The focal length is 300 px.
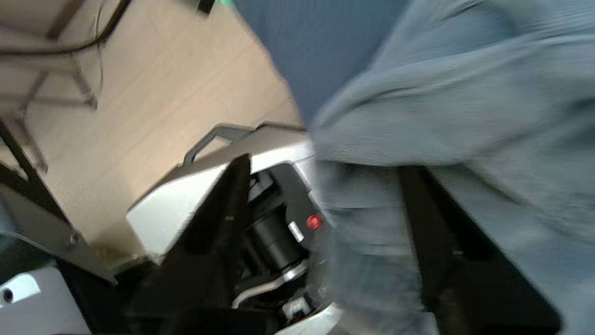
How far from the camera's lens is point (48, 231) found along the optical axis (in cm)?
23.1

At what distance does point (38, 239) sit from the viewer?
220 millimetres

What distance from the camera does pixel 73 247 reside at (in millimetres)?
240

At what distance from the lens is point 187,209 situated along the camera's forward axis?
681 mm

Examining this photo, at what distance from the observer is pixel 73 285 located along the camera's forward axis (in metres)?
0.221

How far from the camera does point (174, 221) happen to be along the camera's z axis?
705mm
